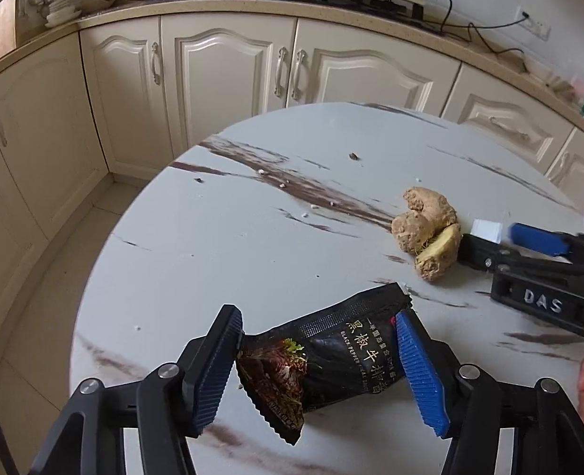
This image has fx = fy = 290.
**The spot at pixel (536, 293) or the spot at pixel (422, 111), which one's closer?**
spot at pixel (536, 293)

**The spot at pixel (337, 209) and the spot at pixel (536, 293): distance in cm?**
13.9

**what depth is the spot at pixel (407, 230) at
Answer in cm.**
17.2

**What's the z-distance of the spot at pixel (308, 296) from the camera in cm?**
15.3

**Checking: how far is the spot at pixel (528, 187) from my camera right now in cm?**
26.7

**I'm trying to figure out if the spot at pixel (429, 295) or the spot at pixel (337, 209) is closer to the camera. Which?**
spot at pixel (429, 295)

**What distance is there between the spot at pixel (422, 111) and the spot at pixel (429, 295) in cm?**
62.8

